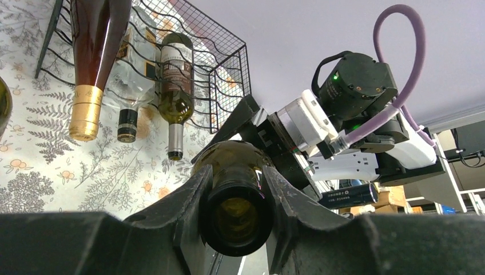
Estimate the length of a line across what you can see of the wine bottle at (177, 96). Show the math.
Actual span ~ 6.4 cm
Edges: (160, 96), (192, 96)
Span in pixels = 192 - 160 = 32 px
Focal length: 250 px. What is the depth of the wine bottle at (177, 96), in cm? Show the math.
Depth = focal length * actual span / span in pixels = 250 * 6.4 / 32 = 50.0 cm
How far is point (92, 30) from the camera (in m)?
0.312
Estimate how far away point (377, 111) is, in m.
0.289
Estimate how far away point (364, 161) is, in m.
0.533
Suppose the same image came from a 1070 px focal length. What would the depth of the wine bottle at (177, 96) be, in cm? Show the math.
Depth = focal length * actual span / span in pixels = 1070 * 6.4 / 32 = 214.0 cm
